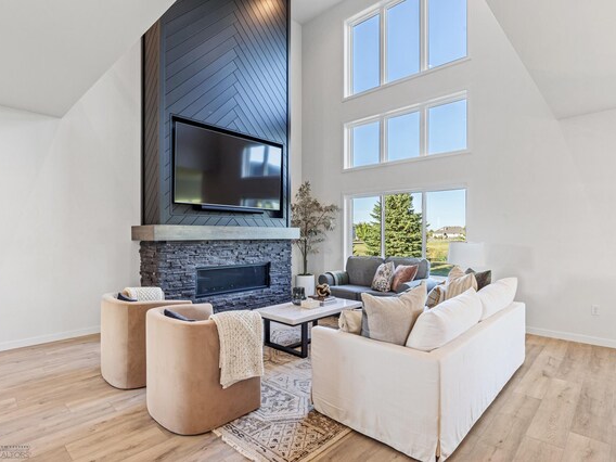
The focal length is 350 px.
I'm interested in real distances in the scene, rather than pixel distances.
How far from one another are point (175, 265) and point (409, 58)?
16.3 ft

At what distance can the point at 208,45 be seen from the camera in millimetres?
5169

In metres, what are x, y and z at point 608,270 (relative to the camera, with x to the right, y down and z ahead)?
(3.42, 0.45, 3.93)

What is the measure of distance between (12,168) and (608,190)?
6.70 metres

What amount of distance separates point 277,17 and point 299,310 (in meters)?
5.23

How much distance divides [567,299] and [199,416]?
4.33 m

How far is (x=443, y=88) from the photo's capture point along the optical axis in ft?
17.4

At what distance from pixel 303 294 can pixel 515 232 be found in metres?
2.93

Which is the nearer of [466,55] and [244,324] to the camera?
[244,324]

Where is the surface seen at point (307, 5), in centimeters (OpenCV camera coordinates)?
(-1, -445, 694)

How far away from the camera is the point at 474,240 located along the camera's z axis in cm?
494

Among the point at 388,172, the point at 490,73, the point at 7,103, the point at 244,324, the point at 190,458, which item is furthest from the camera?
the point at 388,172

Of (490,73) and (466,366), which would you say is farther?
(490,73)

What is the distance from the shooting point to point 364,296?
214cm

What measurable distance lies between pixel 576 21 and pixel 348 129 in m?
4.52

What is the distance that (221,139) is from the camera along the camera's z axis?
5.33m

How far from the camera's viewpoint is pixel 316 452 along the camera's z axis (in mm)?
1992

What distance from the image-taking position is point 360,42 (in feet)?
22.0

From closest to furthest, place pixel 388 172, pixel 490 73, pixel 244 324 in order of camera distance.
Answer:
1. pixel 244 324
2. pixel 490 73
3. pixel 388 172

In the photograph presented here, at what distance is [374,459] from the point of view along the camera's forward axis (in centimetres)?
194

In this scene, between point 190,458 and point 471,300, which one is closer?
point 190,458

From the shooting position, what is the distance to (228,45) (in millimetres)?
5431

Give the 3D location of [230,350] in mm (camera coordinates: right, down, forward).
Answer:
(-496, 769, 2256)
